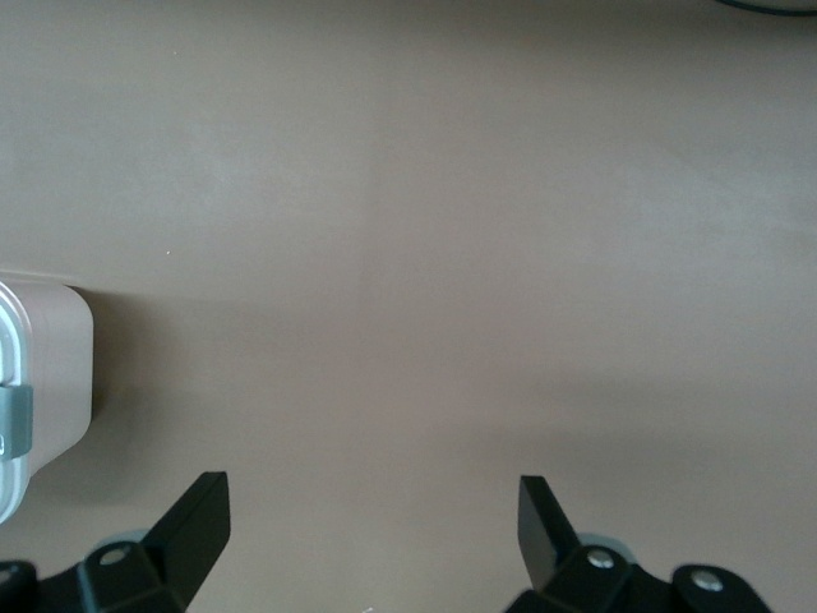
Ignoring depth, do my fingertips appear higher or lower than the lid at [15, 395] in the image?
lower
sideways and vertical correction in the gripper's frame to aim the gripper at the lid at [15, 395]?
325 millimetres to the left, 44 millimetres down
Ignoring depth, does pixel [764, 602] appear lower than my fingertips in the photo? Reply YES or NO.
YES
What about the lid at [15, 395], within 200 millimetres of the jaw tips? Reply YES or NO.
NO
